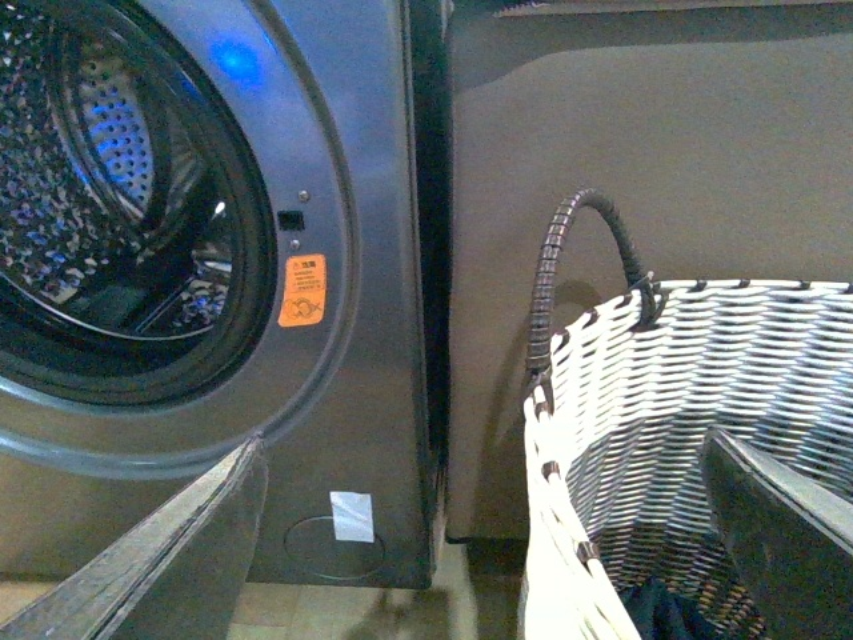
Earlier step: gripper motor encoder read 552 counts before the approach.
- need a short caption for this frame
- Gripper between a front-load washer and a laundry basket
- how much to nudge the hand left or right for the orange sticker seen at (x=303, y=292)
- Maybe 0.107 m to the left.
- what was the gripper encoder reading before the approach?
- 552 counts
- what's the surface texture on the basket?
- It has a woven texture of pale horizontal strands.
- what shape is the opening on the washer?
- The opening is round.
